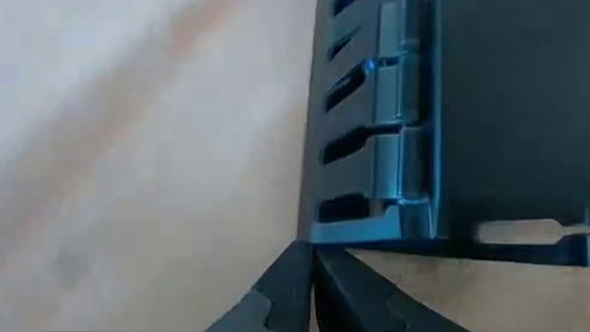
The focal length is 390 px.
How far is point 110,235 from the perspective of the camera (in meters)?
0.096

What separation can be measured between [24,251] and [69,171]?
2.2cm

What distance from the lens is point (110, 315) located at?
0.301 ft

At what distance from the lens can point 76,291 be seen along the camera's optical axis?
0.090 metres

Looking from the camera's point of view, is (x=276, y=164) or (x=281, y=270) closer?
(x=281, y=270)

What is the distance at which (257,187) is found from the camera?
0.365ft

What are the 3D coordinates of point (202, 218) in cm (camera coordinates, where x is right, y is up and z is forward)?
(-2.6, -1.5, 10.4)

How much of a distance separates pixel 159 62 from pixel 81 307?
2.72 inches

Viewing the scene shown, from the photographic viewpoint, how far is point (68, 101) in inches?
3.89

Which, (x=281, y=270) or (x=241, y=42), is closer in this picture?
(x=281, y=270)

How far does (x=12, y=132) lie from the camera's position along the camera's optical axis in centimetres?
9.3

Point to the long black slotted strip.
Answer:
(482,112)

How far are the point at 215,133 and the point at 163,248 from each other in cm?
3.5

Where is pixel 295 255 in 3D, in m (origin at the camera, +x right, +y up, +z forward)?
(0.000, -0.021, 0.088)

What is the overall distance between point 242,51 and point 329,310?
7.9cm

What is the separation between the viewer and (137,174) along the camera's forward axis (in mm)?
101

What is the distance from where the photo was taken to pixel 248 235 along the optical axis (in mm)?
108
